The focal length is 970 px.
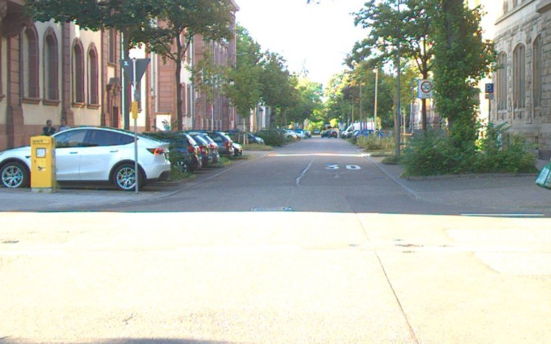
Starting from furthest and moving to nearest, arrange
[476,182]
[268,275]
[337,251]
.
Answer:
[476,182] > [337,251] > [268,275]

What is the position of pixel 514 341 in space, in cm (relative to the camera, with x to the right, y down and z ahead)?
(176, 119, 704)

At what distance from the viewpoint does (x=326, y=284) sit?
9602 millimetres

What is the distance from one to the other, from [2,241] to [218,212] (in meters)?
4.74

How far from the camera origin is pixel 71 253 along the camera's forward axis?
1265 cm

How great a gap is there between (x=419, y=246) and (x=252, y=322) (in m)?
5.40

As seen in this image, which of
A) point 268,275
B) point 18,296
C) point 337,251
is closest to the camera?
point 18,296

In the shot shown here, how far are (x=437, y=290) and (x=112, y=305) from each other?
299cm

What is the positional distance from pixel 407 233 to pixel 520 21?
113ft

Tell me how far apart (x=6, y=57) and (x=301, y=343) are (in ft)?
98.0

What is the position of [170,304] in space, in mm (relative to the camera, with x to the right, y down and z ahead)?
(-910, 1105, 8731)

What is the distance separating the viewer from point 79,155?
2588 centimetres

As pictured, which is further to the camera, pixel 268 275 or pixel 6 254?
pixel 6 254

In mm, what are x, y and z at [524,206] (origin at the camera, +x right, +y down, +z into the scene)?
(4994, 679, 19139)

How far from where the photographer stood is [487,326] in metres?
7.52

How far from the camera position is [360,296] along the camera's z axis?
901 centimetres

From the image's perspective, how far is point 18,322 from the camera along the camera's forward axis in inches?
323

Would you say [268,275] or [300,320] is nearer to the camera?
[300,320]

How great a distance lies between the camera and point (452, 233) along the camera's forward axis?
46.1ft

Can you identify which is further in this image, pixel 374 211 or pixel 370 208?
pixel 370 208

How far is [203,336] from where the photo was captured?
7.35 m

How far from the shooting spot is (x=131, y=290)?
373 inches

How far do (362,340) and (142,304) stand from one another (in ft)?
8.15
